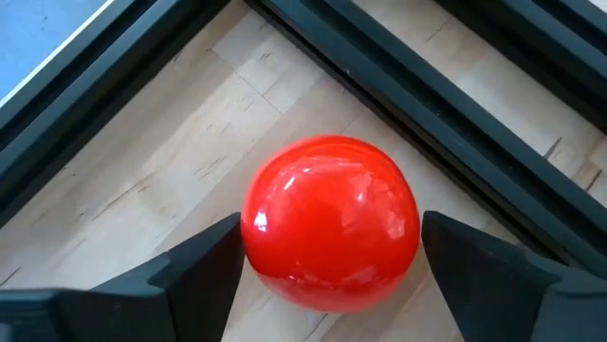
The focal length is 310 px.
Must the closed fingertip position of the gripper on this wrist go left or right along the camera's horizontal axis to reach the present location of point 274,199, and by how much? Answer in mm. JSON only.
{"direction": "left", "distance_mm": 20}

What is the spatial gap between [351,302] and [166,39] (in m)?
0.122

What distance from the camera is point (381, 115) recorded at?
0.410 ft

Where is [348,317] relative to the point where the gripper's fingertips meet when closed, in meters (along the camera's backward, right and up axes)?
(-0.009, 0.005, -0.037)

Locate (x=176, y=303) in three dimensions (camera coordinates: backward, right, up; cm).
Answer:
(-6.2, -2.6, -2.6)

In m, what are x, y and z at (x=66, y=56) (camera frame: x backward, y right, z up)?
(-0.115, -0.091, 0.044)

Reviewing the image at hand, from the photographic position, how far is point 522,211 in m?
0.108

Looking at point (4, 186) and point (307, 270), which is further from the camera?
point (4, 186)

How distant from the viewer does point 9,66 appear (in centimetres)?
14.0

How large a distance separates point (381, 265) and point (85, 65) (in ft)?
0.421

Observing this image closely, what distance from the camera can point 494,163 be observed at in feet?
0.362

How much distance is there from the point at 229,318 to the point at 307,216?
65 mm

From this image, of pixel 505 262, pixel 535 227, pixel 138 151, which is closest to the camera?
pixel 505 262

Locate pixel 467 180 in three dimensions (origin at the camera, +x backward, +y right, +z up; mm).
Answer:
(-119, 62, -3)

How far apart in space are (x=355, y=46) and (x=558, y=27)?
7.5 cm

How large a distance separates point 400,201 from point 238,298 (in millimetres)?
76

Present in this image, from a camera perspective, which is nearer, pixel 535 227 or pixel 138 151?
pixel 535 227

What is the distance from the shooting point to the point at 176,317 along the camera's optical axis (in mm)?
62

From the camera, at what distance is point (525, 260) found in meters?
0.069

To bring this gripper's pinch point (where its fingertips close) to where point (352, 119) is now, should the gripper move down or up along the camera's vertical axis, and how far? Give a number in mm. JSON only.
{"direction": "up", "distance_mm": 41}

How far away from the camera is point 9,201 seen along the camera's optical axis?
12.4cm

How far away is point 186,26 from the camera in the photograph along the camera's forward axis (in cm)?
13.0

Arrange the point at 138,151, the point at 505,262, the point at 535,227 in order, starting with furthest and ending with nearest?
the point at 138,151 > the point at 535,227 > the point at 505,262

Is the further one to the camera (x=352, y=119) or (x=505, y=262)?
(x=352, y=119)

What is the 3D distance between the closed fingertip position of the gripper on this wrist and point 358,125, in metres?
0.043

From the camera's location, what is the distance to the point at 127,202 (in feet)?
0.421
